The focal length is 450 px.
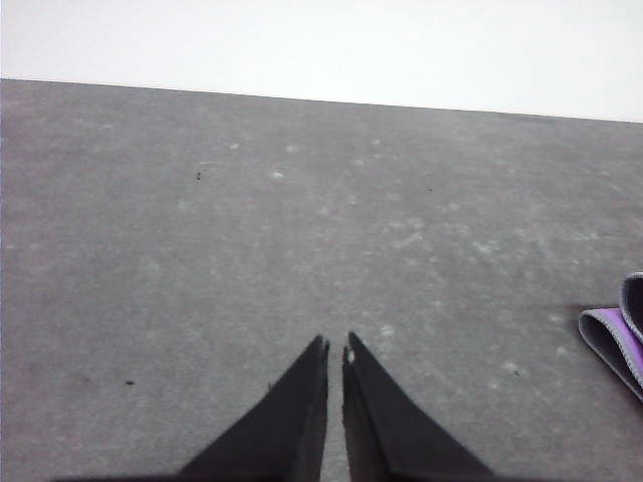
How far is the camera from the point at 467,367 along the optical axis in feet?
0.919

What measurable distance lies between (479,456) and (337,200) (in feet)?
0.881

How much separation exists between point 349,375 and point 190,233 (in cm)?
29.2

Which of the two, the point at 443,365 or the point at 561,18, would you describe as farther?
the point at 561,18

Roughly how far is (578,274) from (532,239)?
54mm

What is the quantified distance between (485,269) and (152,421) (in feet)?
0.870

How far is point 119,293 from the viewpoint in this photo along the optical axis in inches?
11.84

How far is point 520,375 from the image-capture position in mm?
280

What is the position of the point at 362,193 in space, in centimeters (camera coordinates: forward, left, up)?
(46.2, -2.8, 4.8)

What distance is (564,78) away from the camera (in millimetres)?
739

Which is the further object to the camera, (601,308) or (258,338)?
(601,308)

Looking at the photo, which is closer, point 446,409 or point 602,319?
point 446,409

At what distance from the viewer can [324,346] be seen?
0.117 m

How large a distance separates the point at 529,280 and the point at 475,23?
0.474 m

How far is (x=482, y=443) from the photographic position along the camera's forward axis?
0.237 metres

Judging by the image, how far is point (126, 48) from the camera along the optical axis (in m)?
0.640

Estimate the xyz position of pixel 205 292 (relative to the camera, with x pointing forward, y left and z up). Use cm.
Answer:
(31.0, 8.8, -3.6)

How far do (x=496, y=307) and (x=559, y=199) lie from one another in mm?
230

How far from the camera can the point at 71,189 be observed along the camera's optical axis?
0.405 m

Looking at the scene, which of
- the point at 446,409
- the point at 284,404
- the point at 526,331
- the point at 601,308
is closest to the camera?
the point at 284,404

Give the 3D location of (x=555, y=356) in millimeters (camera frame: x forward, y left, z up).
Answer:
(296, -142, -75)

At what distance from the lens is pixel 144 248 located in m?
0.345

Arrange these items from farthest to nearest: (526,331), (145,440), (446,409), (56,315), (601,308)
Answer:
(601,308) > (526,331) > (56,315) > (446,409) > (145,440)
